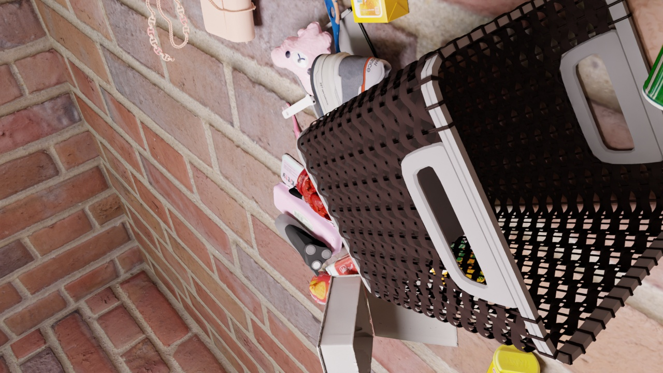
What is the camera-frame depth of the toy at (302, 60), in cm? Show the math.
Edge pixels: (318, 22), (278, 67)
Real span across the view ≈ 8.9 cm
Span in the image = √((318 − 278)² + (67 − 22)²) = 60 px
Focal length ≈ 480 px
Depth = focal length × real span ÷ span in the image = 480 × 8.9 ÷ 60 = 71.2 cm
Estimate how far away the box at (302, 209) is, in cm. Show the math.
Edge pixels: (283, 155), (337, 253)
Real span across the view ≈ 23.6 cm
Span in the image = √((337 − 283)² + (253 − 155)²) = 112 px
Depth = focal length × real span ÷ span in the image = 480 × 23.6 ÷ 112 = 101.1 cm
